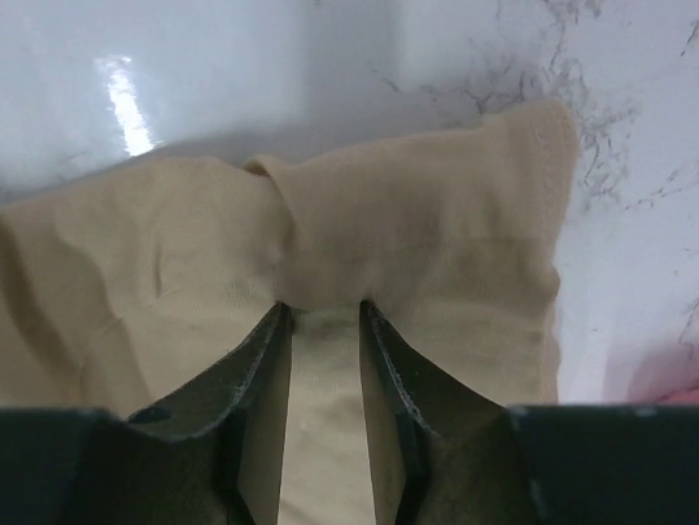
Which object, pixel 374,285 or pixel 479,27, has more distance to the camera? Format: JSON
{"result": "pixel 374,285"}
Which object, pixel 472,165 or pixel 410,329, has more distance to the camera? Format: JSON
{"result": "pixel 410,329"}
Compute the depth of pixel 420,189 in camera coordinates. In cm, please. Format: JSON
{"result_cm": 12.5}
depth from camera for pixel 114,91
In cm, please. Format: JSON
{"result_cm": 11.7}
